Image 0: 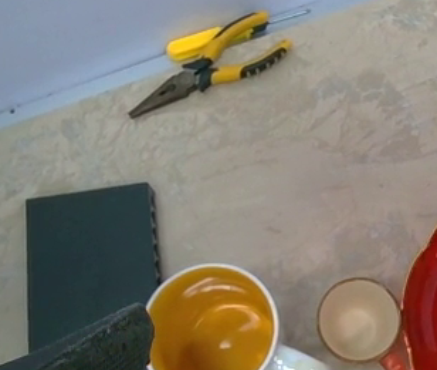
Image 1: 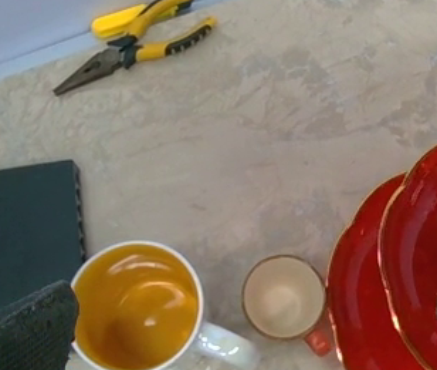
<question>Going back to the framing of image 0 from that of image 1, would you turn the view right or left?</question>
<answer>left</answer>
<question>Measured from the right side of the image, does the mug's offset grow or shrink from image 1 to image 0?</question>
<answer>shrink</answer>
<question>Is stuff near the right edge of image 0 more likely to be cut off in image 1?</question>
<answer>no</answer>
